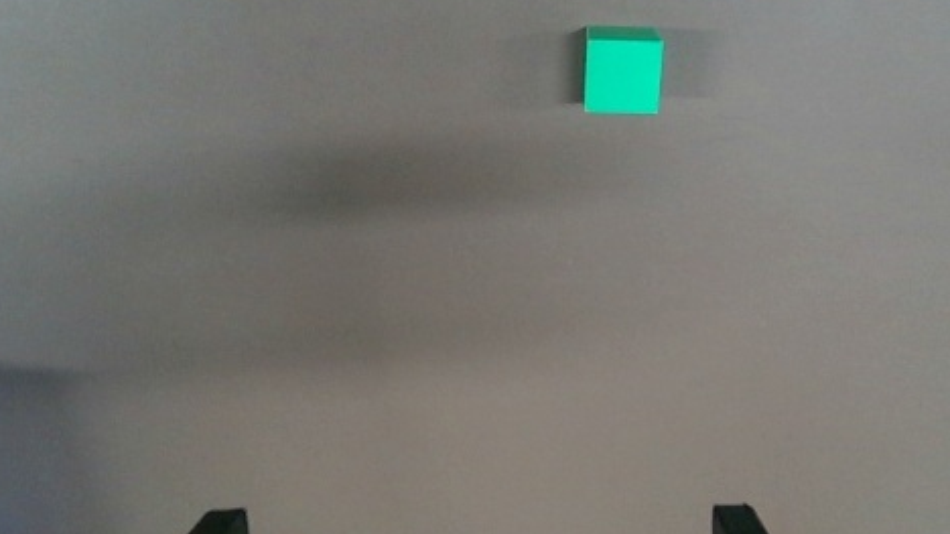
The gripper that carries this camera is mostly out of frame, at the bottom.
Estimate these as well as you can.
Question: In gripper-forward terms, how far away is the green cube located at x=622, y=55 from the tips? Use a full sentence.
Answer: Moving straight along its axis, the tool tip reaches the level of the green cube located at x=622, y=55 after 8.8 inches.

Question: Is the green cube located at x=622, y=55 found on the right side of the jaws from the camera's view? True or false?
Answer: True.

